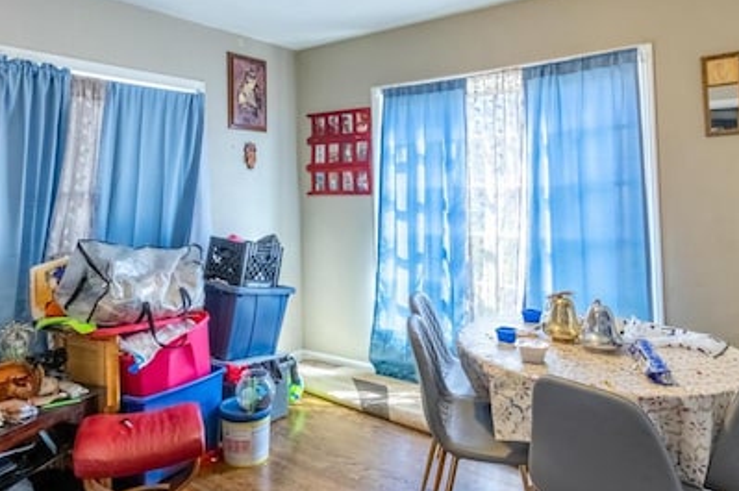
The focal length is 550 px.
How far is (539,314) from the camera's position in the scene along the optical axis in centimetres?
260

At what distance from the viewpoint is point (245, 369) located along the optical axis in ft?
10.1

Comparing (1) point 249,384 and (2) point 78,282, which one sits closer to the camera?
(2) point 78,282

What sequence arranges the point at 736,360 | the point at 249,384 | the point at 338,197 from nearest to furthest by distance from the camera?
1. the point at 736,360
2. the point at 249,384
3. the point at 338,197

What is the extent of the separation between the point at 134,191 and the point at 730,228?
3042 millimetres

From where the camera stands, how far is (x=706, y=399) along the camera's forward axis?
169cm

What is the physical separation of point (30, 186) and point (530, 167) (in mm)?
2672

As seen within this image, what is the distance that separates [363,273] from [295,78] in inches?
63.3

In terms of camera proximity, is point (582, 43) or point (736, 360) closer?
point (736, 360)

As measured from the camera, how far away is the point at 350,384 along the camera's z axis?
3790 mm

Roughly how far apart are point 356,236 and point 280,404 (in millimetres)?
1328

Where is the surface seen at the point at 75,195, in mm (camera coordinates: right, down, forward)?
(-1536, -261, 2727)

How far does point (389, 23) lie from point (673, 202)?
199 cm

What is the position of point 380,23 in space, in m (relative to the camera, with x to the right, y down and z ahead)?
(0.07, -1.49, 3.63)

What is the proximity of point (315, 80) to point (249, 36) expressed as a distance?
62cm

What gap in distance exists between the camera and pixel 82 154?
2.75 meters

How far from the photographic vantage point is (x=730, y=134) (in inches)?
110

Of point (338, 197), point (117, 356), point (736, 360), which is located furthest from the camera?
point (338, 197)

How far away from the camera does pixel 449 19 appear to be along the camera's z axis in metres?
3.53

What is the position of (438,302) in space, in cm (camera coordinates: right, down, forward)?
(43, 36, 369)

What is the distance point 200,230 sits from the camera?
10.8 ft

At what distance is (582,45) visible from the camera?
3.11m

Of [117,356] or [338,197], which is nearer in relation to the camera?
[117,356]
